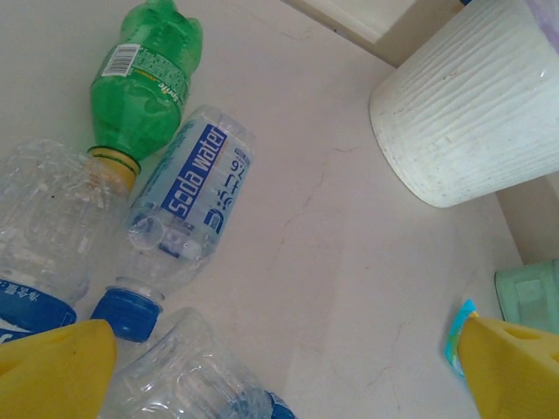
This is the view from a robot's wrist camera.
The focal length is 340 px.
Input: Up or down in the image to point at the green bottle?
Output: up
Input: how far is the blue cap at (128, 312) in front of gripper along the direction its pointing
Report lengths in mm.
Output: about 66 millimeters
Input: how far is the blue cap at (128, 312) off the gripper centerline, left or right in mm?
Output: left by 80 millimeters
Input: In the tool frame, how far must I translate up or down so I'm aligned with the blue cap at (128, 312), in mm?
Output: down by 52 millimeters
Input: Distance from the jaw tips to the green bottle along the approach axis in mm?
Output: about 156 millimeters
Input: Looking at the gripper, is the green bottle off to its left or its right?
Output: left
